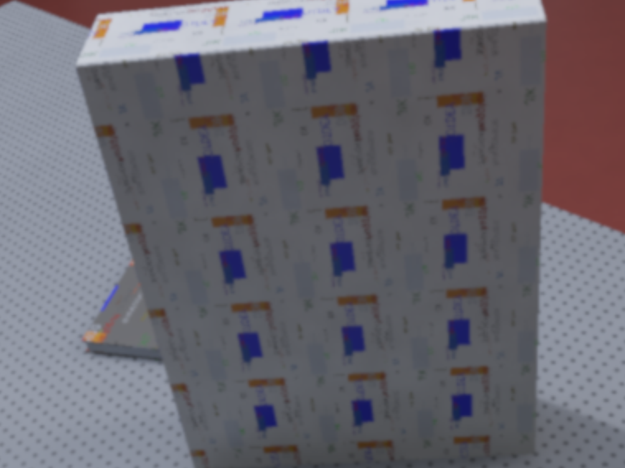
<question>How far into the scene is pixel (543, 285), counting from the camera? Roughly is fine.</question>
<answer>It's roughly 711 mm from the lens.</answer>
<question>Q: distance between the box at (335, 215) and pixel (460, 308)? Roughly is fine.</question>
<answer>I'd say 87 mm.</answer>
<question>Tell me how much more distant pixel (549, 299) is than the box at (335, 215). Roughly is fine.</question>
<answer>Close to 204 mm.</answer>
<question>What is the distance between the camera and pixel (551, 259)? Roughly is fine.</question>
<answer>Somewhere near 733 mm.</answer>
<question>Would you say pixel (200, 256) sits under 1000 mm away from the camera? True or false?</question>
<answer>true</answer>
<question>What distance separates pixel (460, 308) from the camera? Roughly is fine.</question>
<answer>Around 528 mm.</answer>
